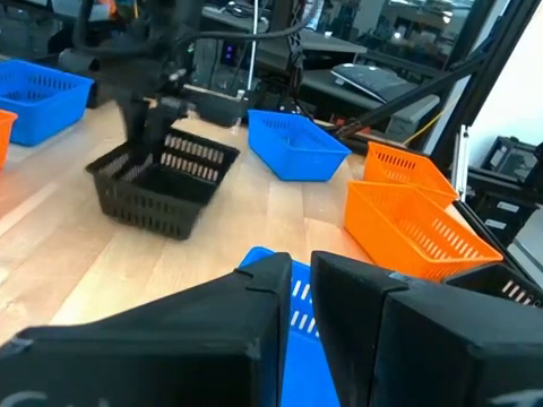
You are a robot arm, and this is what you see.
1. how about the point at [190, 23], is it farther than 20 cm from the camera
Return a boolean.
true
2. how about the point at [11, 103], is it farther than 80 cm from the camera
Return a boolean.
false
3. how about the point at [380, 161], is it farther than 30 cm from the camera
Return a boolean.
true
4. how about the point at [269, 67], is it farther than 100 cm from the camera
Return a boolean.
false
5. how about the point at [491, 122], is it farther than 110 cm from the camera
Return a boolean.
true
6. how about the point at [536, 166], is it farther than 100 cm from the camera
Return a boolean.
false
